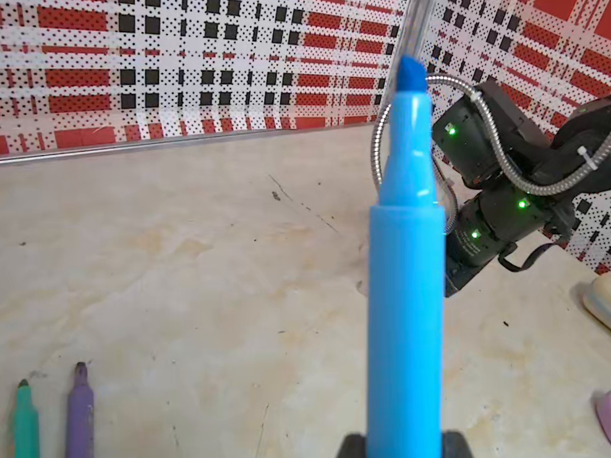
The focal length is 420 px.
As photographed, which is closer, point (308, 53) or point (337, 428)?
point (337, 428)

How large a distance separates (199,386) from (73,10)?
1.430ft

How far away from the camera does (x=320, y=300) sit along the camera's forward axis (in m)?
0.457

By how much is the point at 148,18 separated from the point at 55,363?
0.415 meters

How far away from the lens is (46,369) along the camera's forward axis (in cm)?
36.4

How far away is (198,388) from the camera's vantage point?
1.195 ft

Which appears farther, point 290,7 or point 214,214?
point 290,7

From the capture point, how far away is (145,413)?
13.61 inches

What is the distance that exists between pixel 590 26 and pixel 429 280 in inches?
28.63

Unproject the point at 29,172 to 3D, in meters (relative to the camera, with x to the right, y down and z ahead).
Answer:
(-0.291, -0.059, 0.540)

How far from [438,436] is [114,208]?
505 millimetres

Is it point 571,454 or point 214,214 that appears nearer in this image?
point 571,454

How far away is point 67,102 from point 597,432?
2.356 feet

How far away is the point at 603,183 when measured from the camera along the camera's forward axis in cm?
26.1

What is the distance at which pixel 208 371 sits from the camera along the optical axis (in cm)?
37.7

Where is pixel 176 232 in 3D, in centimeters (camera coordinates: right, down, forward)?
(-13.4, 0.3, 50.5)

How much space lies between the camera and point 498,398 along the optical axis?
387 millimetres

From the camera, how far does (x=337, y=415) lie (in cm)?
35.8

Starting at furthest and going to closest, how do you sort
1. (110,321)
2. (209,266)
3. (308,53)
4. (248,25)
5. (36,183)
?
(308,53) > (248,25) > (36,183) > (209,266) > (110,321)

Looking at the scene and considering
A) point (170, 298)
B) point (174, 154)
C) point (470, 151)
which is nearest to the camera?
point (470, 151)

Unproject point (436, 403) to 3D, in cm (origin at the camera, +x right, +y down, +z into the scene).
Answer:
(2.2, 2.7, 6.6)

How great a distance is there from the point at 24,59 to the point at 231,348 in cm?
40.7

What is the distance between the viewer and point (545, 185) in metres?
0.287
